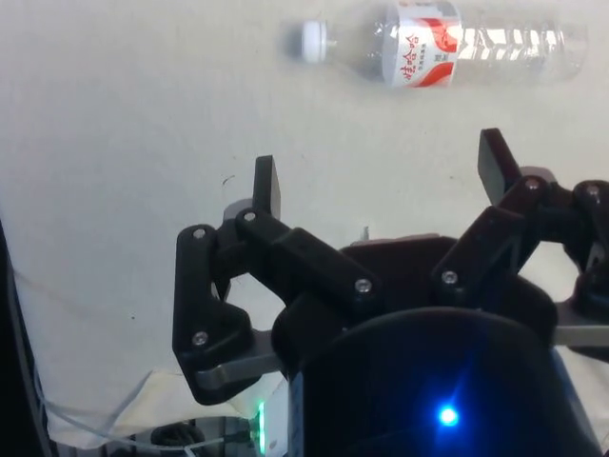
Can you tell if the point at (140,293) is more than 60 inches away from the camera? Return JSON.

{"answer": false}

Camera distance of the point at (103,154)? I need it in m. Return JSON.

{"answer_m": 0.551}

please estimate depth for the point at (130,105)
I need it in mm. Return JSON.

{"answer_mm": 526}

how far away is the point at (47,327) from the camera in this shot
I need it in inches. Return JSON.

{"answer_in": 26.3}

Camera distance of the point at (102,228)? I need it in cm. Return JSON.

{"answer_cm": 59.7}

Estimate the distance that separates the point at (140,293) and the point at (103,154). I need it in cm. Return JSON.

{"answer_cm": 17.1}

